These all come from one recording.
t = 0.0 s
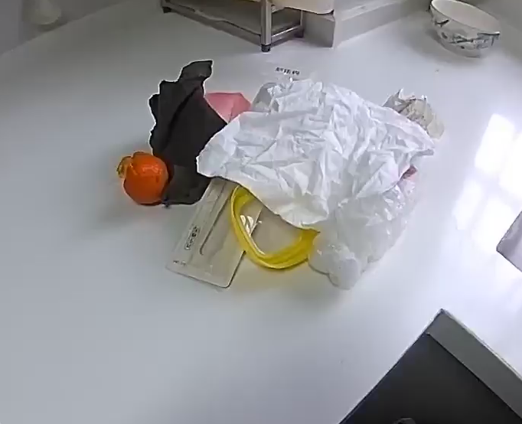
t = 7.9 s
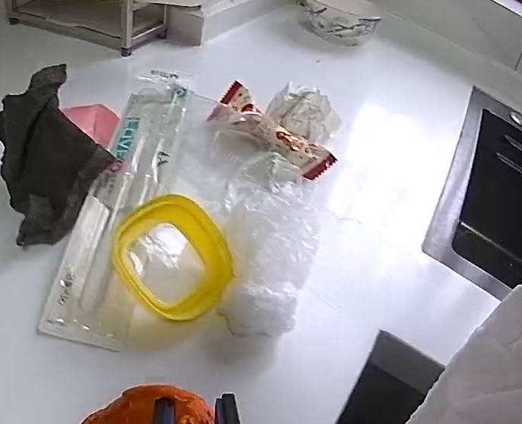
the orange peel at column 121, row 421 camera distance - 108 mm
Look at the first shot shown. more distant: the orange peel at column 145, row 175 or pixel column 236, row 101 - pixel column 236, row 101
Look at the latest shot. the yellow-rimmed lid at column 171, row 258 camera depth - 311 mm
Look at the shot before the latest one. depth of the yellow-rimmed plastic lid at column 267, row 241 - 381 mm
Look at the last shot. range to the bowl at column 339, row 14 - 603 mm
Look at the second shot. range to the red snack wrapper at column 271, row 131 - 379 mm
